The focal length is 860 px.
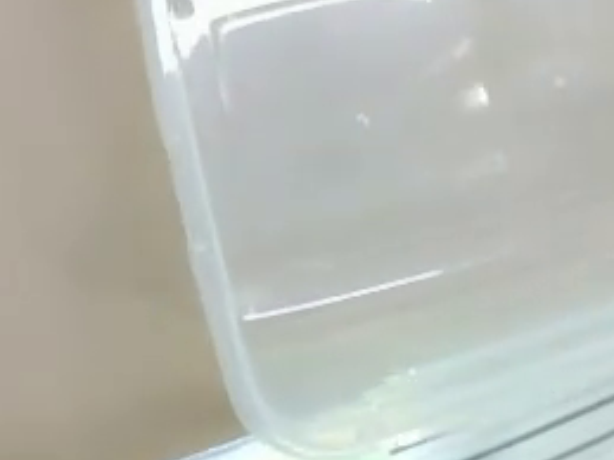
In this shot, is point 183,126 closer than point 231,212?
Yes

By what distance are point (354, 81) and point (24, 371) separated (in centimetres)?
19.3

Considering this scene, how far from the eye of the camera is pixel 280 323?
0.38 meters

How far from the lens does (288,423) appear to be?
0.28m

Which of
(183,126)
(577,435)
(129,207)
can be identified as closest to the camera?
(183,126)

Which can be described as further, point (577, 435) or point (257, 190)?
point (577, 435)

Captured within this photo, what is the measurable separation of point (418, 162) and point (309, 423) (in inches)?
6.11

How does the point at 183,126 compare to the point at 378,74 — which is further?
the point at 378,74

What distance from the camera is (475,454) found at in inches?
23.78

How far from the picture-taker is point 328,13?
37.7cm

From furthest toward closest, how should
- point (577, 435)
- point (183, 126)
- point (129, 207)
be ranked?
point (577, 435) > point (129, 207) > point (183, 126)

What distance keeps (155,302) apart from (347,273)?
3.51 inches

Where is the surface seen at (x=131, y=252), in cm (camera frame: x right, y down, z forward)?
(-7.4, 0.9, 35.7)

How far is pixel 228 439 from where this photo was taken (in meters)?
0.38

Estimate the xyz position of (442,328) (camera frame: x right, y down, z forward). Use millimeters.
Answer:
(66, 46, 410)

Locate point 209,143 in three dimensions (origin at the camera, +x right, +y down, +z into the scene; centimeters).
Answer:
(-4.1, -3.7, 36.4)

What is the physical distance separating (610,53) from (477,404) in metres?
0.22

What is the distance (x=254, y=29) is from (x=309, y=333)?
0.14 metres

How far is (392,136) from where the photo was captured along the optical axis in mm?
395

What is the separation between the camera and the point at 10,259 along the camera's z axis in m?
0.34

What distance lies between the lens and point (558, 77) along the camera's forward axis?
0.42 m

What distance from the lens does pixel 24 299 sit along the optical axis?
0.34 m

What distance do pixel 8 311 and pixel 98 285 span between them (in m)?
0.04
